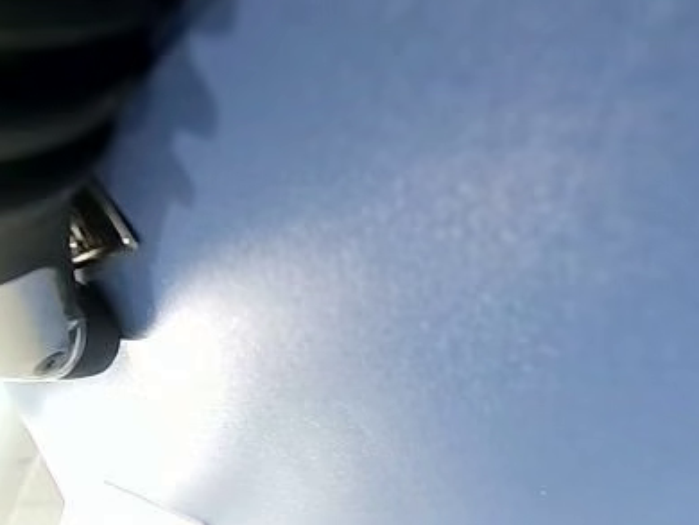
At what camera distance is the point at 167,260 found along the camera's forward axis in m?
0.098

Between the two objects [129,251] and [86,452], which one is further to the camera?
[86,452]

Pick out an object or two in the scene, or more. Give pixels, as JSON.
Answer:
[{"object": "cover", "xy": [502, 275]}]

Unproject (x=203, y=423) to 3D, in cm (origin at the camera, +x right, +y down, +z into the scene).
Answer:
(-3.2, 3.6, 12.1)

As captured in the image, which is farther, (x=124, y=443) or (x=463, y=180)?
(x=124, y=443)

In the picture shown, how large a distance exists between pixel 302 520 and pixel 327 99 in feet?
0.300

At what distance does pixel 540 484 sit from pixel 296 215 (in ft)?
0.163

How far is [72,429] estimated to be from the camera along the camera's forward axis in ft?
0.512

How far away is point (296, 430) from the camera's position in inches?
4.12

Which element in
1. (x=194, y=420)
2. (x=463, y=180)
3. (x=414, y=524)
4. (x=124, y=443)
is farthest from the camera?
(x=124, y=443)

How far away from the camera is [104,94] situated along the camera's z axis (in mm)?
66

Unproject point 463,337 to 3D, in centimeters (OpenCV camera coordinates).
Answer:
(1.4, 1.0, 7.5)

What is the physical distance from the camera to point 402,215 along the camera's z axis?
0.070 meters

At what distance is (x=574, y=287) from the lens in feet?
0.209

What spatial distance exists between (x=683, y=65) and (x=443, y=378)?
0.046 metres

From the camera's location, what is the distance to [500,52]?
5.5 cm

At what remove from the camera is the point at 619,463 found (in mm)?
72
